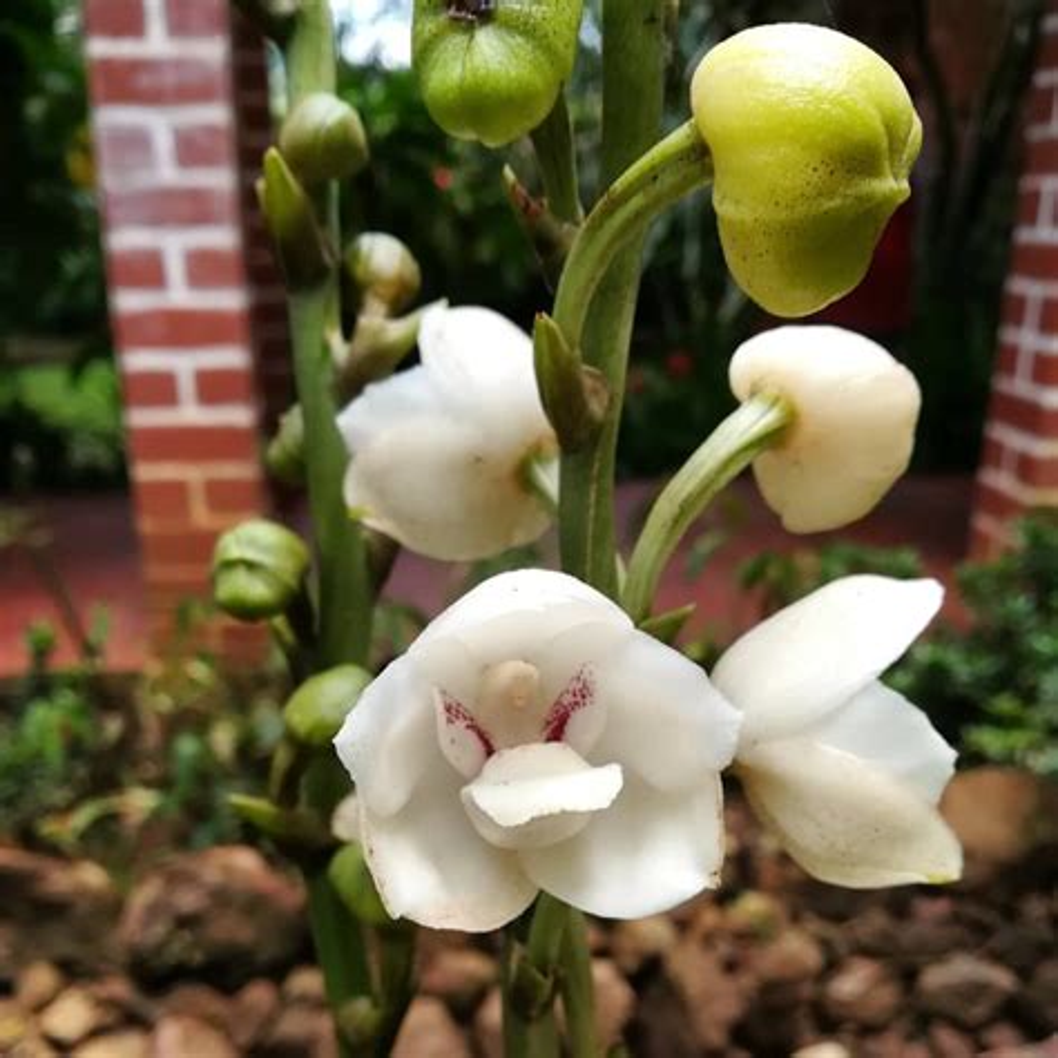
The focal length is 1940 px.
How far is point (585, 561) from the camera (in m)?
0.260
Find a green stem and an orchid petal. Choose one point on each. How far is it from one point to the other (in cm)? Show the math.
Green stem: at (326, 489), depth ≈ 29.6 cm
Orchid petal: at (822, 652), depth ≈ 24.7 cm
Difference in the image plane ≈ 7.1 cm
Depth difference = 29.6 - 24.7 = 4.9 cm
Distance = sqrt(difference in the image plane^2 + depth difference^2) = sqrt(7.1^2 + 4.9^2) = 8.6 cm
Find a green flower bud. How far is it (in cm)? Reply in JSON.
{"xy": [802, 159], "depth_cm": 21.9}
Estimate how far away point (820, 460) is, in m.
0.270
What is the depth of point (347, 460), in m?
0.295
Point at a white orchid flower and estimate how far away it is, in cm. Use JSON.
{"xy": [536, 762], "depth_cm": 23.9}
